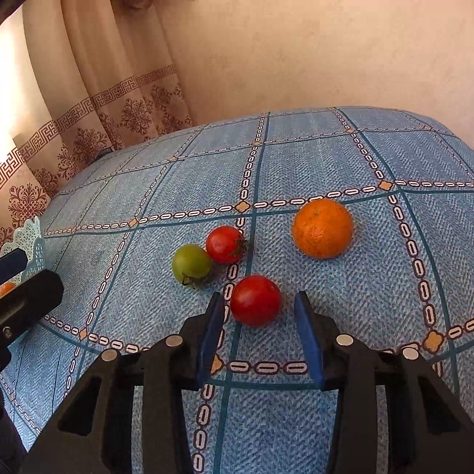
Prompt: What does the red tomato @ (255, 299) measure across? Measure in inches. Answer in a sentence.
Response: The red tomato @ (255, 299) has a width of 1.1 inches.

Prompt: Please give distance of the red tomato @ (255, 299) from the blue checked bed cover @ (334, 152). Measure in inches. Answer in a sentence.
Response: The actual distance between the red tomato @ (255, 299) and the blue checked bed cover @ (334, 152) is close to 7.2 inches.

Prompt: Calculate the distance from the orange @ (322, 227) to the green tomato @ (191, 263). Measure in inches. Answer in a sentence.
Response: The orange @ (322, 227) and the green tomato @ (191, 263) are 3.2 inches apart.

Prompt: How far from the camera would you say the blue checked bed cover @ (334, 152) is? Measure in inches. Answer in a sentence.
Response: The camera is separated from the blue checked bed cover @ (334, 152) by 8.6 inches.

